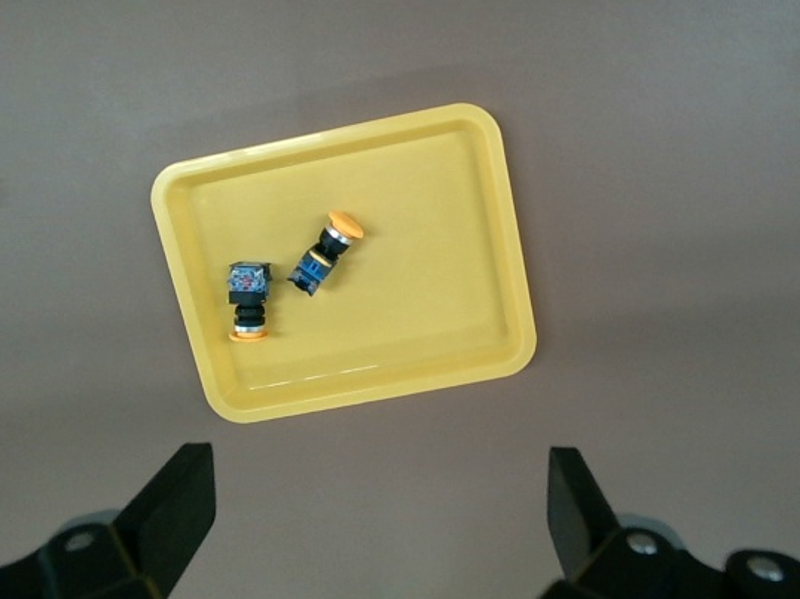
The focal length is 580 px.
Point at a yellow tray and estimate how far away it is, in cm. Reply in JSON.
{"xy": [424, 308], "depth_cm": 58.0}
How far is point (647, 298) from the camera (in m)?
0.571
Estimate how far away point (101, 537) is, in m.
0.109
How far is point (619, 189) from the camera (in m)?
0.553
